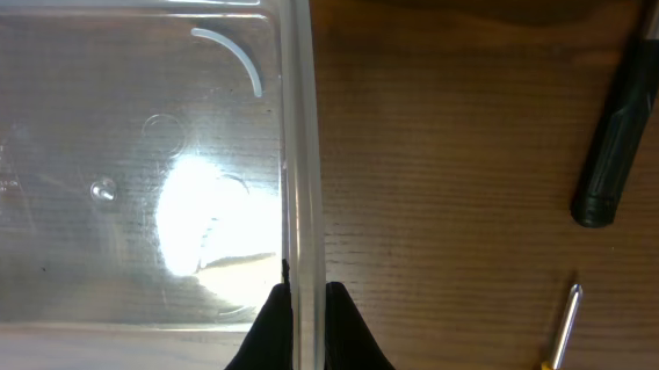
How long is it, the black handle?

8.2 cm

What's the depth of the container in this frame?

17.7 cm

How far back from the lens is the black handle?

15.7 cm

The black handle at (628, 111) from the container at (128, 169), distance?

22.2 cm

